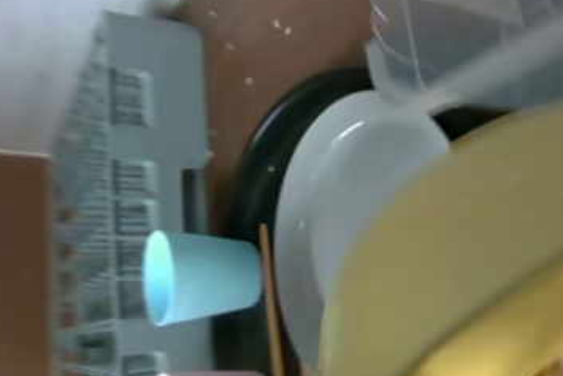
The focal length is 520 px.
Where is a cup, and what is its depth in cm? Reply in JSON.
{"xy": [200, 268], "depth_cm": 39.7}
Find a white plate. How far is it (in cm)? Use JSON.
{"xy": [370, 143], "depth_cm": 32.0}
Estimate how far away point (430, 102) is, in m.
0.15
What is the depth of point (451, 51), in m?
0.16
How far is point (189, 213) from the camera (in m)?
0.54
